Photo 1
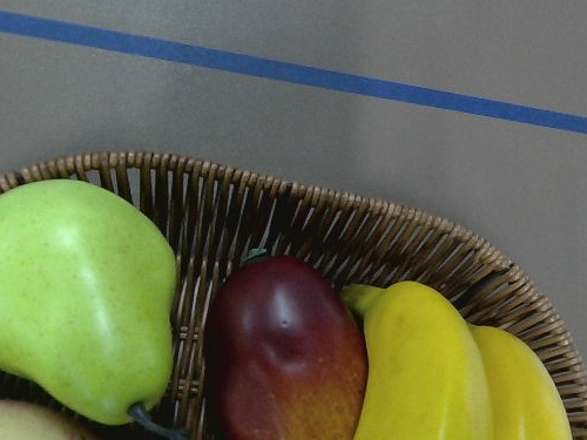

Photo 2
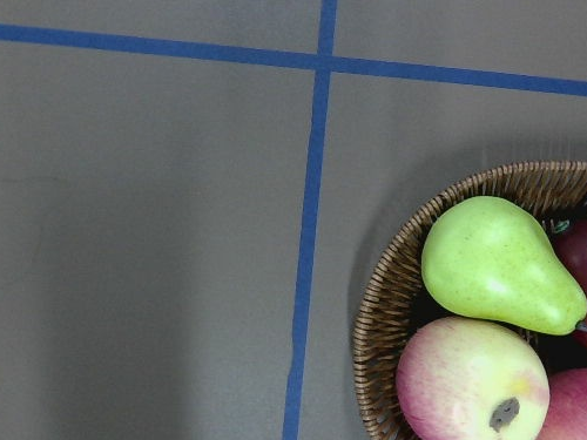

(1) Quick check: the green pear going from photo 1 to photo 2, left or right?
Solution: right
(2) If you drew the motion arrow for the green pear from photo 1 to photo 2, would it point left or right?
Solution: right
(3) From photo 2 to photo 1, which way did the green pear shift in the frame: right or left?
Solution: left
